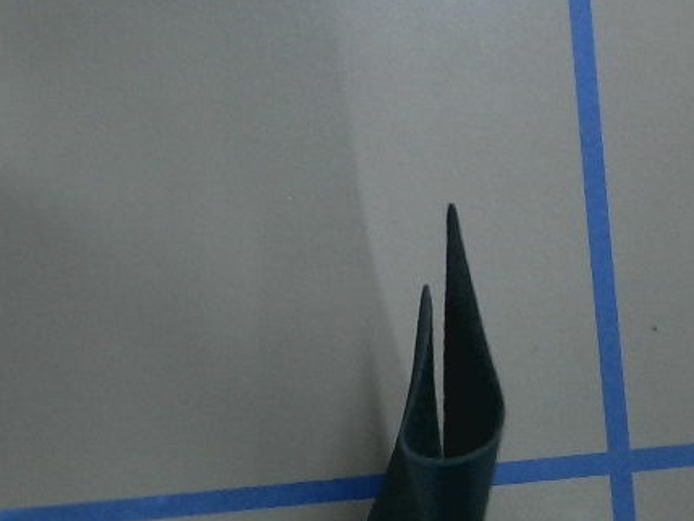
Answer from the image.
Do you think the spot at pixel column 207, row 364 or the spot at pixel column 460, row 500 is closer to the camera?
The spot at pixel column 460, row 500.
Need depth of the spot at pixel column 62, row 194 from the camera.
32.7 centimeters.
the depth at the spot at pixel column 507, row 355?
33.0 centimeters.
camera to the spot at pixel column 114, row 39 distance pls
32.4 centimeters.
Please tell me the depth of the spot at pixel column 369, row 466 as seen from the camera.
33.2 centimeters.
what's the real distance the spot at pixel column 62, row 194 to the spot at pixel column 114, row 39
7.1 centimeters.
